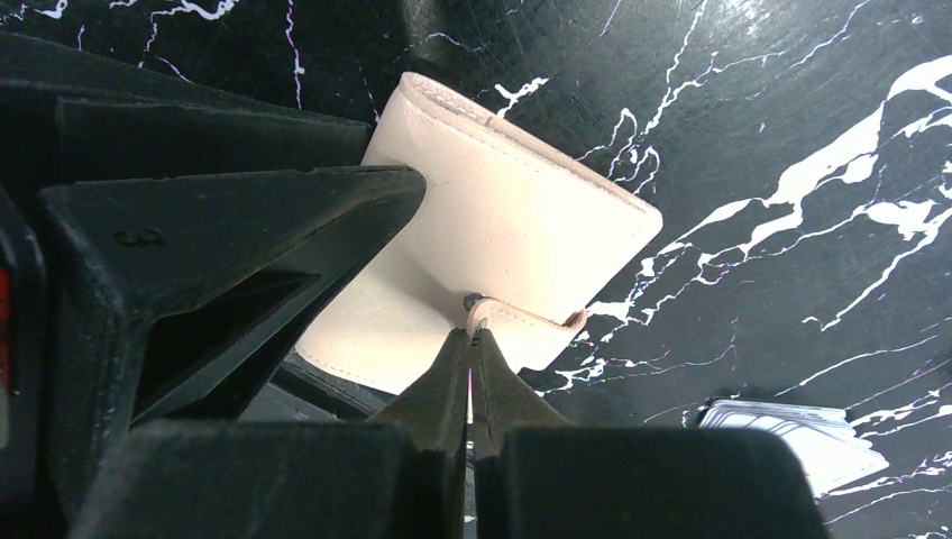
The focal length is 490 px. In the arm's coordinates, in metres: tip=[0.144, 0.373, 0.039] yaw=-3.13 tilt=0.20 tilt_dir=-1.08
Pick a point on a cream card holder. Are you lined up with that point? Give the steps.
Cream card holder: at (527, 229)
Going straight down, the gripper lands at: (476, 290)
Offset right in the image ≈ 0.014 m
Offset up in the image ≈ 0.034 m
Image right, in the arm's axes = (cos(yaw), sin(yaw)) = (cos(-3.13), sin(-3.13)) = (-1.000, -0.012)
Image up, in the arm's axes = (-sin(yaw), cos(yaw)) = (0.012, -1.000)
Move = offset right · image right + offset up · image up = 0.014 · (-1.000, -0.012) + 0.034 · (0.012, -1.000) = (-0.014, -0.034) m
New position = tip + move = (0.144, 0.373) + (-0.014, -0.034) = (0.130, 0.339) m
Distance to move = √((-0.014)² + (-0.034)²) = 0.037 m
Lined up (within 0.02 m)? 0.037 ≥ 0.02, so no
